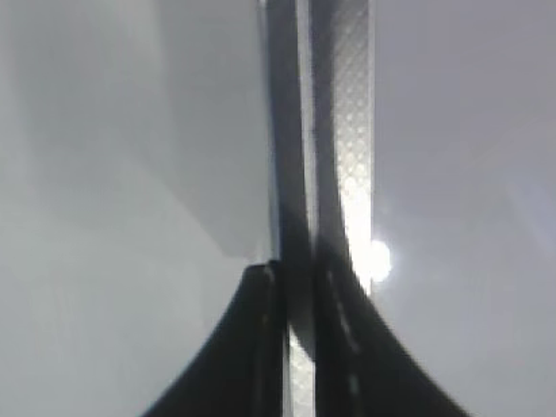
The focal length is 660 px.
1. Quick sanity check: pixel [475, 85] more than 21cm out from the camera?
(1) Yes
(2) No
2
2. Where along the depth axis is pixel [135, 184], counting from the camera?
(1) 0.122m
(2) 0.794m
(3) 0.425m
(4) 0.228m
1
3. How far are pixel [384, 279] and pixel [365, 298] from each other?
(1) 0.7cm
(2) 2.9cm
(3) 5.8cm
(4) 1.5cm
2
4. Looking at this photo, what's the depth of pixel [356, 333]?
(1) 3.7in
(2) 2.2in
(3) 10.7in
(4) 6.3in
1
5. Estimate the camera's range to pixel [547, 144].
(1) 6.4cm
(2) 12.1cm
2
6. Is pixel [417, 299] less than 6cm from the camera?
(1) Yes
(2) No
2
